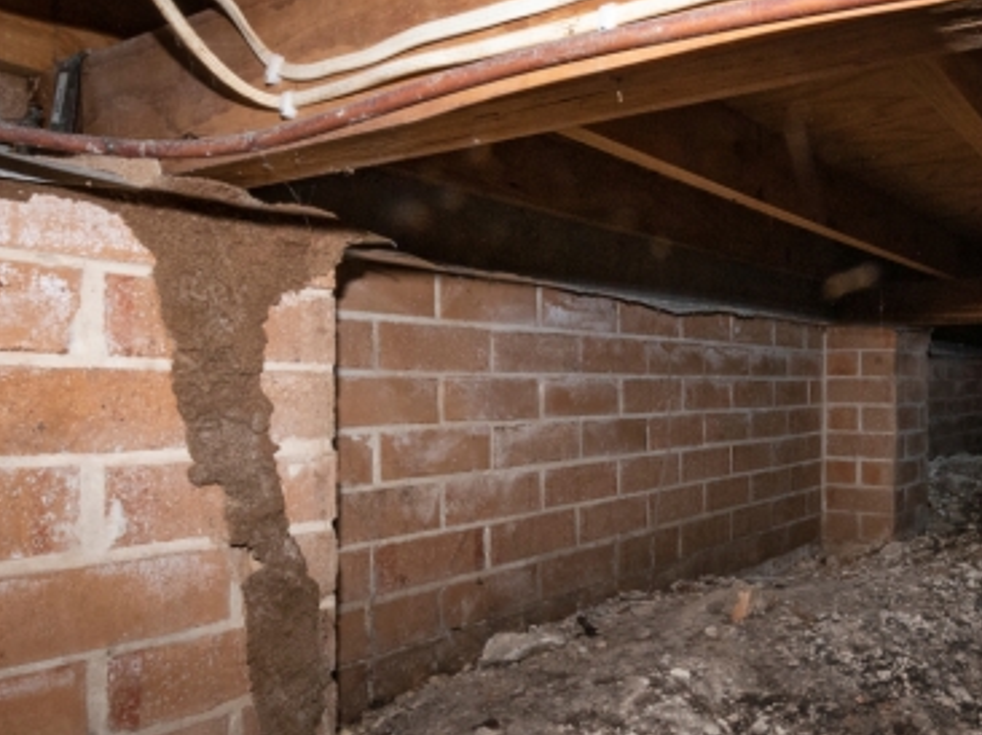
Prompt: How far does the brick at <175, 680> lie from the point of view of this shot? Use inches. Just the number.
Response: 34.9

Prompt: What distance separates the spot at pixel <170, 274> from the camera? Use inches. Just the number.
Response: 34.0

Prompt: What is the distance between the camera and the spot at pixel <395, 41>? Use inches. Just the number.
Response: 27.2

Prompt: Does the spot at pixel <425, 658> fall at a range of less than 30 in from the camera? Yes or no?
Response: no

Prompt: Tell me how far into the scene the spot at pixel <543, 513> sits, measured from the camera. Use inches. Just the number.
Response: 55.4

Prompt: The spot at pixel <170, 274> and the brick at <175, 680>: distance? Use inches. Just the number.
Response: 15.2

